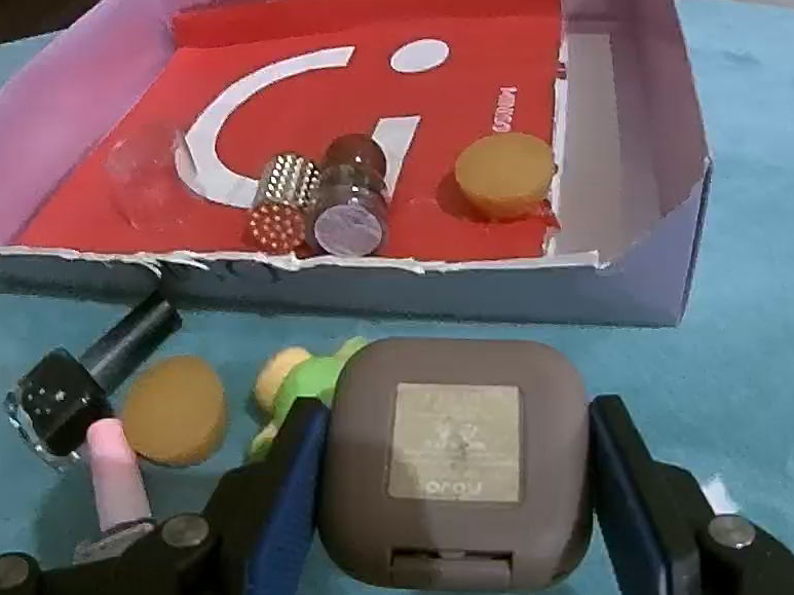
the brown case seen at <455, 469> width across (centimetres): 4.6
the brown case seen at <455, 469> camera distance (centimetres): 10.4
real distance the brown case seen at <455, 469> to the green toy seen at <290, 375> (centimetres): 7.1
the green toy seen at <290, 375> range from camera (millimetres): 160
